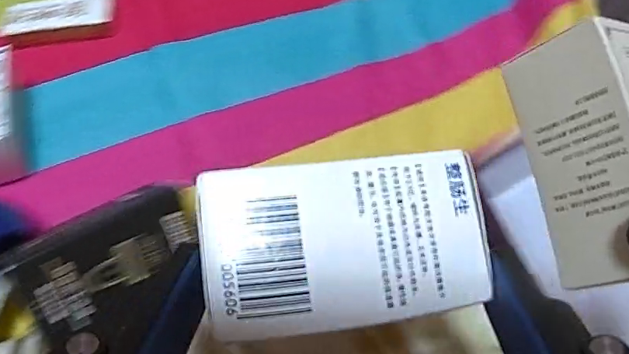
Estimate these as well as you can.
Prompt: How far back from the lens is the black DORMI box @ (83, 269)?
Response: 0.152 m.

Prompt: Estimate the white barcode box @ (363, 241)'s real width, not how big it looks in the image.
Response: 0.036 m.

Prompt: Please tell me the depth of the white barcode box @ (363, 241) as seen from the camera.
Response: 0.100 m.

